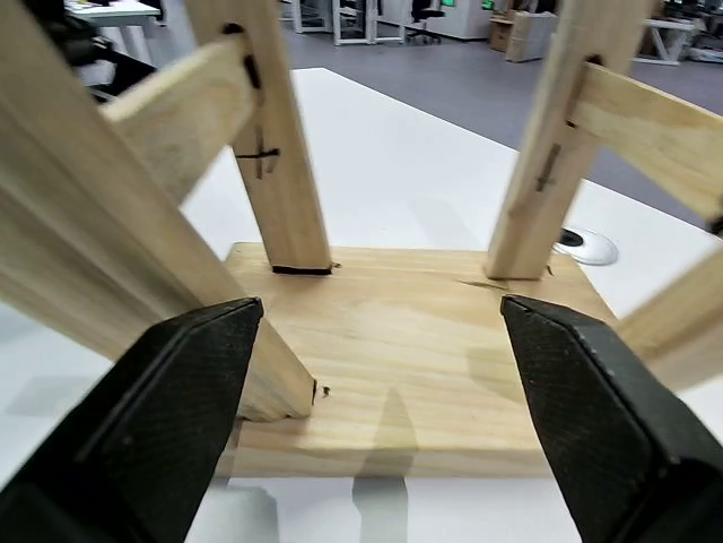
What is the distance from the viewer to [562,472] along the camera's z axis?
0.228 ft

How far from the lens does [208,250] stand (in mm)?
93

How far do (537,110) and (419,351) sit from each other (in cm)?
13.3

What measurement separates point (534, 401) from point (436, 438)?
7.2 centimetres

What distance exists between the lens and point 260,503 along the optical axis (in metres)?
0.147

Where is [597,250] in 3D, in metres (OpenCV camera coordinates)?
(0.190, -0.032, 0.294)

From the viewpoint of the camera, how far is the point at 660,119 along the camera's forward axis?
0.394ft

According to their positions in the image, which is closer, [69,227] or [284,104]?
[69,227]

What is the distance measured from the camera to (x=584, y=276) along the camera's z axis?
0.228 m

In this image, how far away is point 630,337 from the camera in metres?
0.137

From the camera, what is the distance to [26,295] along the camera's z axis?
0.241 feet

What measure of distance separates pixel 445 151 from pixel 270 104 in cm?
34.2

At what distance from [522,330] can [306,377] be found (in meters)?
0.095

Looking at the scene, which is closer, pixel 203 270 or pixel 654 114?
pixel 203 270

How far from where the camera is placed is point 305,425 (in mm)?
147

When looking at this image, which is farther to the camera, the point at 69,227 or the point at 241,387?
the point at 241,387

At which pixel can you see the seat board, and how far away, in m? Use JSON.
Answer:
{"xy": [418, 339], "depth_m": 0.182}

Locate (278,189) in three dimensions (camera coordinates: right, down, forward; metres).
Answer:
(-0.052, -0.053, 0.185)
